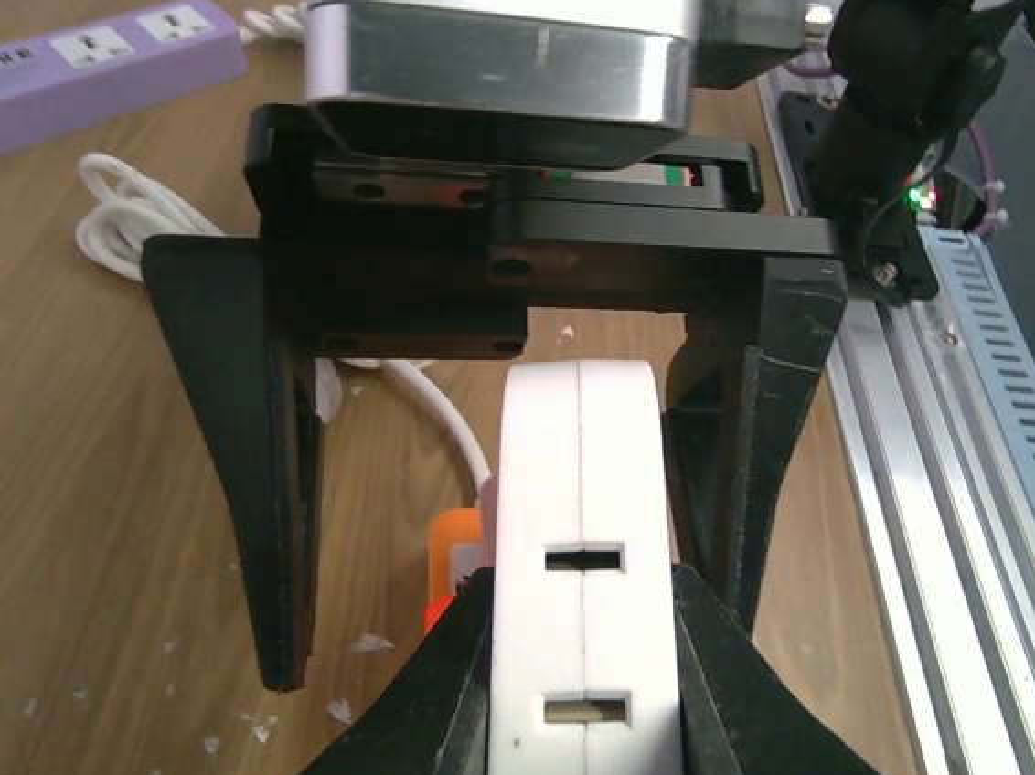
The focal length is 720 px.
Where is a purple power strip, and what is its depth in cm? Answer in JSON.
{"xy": [75, 77], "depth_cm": 39.7}
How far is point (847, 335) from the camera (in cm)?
40.5
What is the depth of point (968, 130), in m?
0.531
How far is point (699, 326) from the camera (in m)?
0.164
